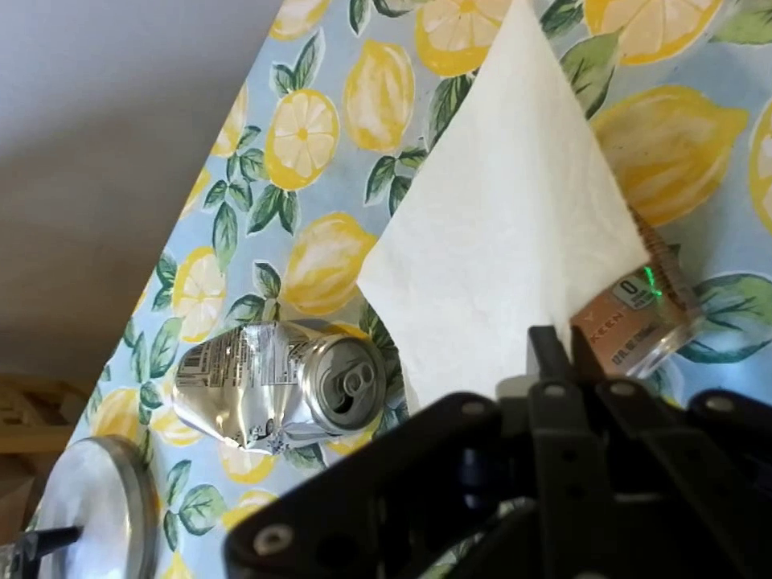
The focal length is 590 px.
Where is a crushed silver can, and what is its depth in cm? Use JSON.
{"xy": [279, 383], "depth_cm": 35.0}
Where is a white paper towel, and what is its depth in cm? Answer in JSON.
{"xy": [508, 242], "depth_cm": 18.1}
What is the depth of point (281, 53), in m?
0.456
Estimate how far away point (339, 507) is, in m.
0.092
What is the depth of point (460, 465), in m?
0.115
